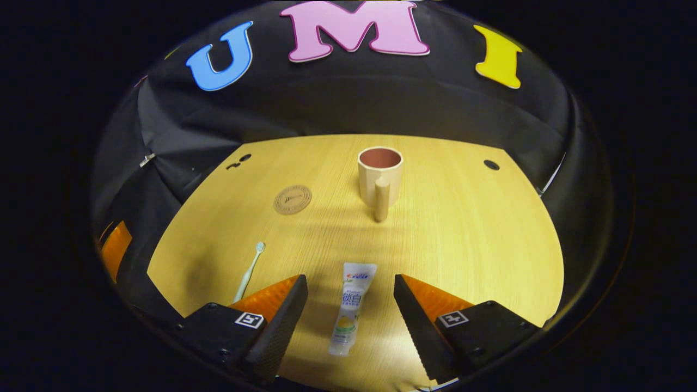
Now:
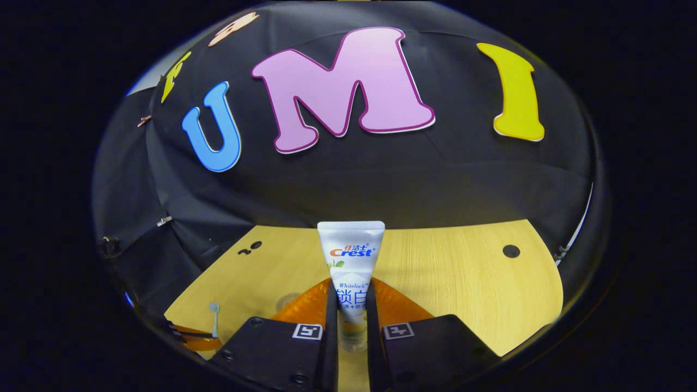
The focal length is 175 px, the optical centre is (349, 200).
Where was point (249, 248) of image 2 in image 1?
[238, 161]
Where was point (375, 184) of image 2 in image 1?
[374, 91]
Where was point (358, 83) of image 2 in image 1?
[373, 22]
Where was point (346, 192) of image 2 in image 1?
[345, 97]
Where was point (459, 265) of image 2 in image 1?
[445, 165]
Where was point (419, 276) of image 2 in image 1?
[411, 168]
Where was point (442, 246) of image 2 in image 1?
[428, 151]
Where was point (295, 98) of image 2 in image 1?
[317, 26]
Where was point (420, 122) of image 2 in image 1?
[418, 51]
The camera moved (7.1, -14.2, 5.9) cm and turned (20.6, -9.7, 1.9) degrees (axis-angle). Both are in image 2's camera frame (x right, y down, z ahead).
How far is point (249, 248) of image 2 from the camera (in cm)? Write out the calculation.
Same point in image 1: (238, 161)
Lens distortion: too large to triangulate
Depth by eye ≈ 59.5 cm
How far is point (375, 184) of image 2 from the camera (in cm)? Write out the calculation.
Same point in image 1: (374, 91)
Lens distortion: too large to triangulate
Depth by eye ≈ 41.1 cm
